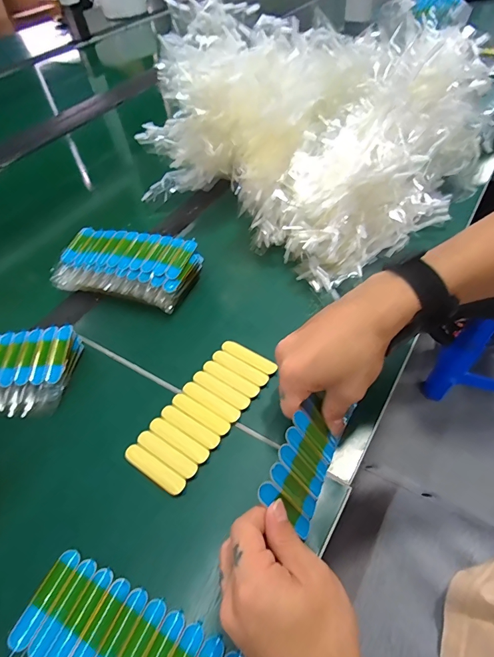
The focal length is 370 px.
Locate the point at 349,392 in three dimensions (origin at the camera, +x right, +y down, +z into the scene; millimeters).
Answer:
(80, 50, 284)

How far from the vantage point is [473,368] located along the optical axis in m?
1.201

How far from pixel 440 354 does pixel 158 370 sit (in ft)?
3.450

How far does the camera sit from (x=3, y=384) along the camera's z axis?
0.369 meters

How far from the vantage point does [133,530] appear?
0.289m

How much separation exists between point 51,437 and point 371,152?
42.9cm

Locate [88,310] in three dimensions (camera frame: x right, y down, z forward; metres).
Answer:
(-0.187, -0.021, 0.451)

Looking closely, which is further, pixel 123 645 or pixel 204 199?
pixel 204 199

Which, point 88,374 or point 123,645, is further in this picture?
point 88,374

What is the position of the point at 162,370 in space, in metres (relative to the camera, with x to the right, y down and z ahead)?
(-0.087, 0.043, 0.385)

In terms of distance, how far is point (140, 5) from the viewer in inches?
59.46

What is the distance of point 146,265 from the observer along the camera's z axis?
1.403ft

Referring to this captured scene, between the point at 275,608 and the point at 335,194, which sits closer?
the point at 275,608

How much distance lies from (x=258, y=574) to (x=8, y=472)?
0.830 ft

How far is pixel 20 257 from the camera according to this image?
1.829m

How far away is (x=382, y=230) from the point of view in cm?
45.6

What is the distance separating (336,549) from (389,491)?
117 mm

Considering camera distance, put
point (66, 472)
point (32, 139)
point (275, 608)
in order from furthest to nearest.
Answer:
point (32, 139)
point (66, 472)
point (275, 608)

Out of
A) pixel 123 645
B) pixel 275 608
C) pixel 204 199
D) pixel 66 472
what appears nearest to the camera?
pixel 275 608

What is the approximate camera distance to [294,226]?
1.371 feet

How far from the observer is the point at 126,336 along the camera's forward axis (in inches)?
16.57

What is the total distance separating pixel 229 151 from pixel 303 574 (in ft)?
1.607

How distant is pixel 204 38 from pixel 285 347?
398mm
